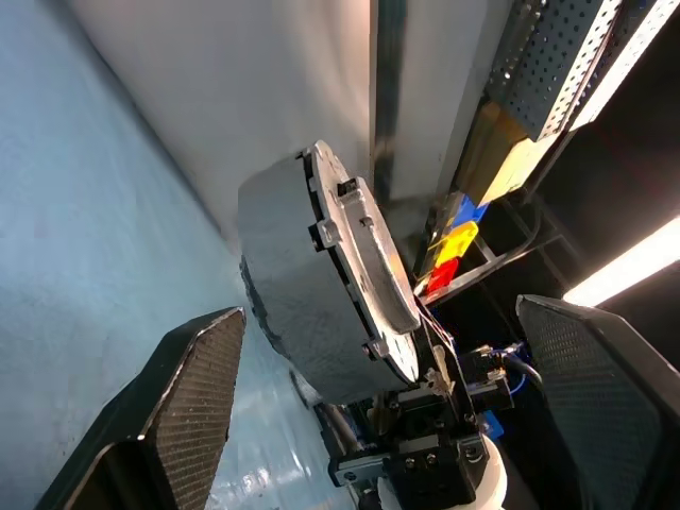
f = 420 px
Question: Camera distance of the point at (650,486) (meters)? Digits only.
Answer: 0.062

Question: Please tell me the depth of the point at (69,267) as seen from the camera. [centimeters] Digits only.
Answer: 21.9

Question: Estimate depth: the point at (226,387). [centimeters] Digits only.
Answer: 9.6

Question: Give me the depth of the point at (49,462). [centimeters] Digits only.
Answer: 14.3

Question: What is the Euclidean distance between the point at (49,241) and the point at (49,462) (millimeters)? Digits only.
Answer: 117

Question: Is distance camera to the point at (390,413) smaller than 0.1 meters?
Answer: no

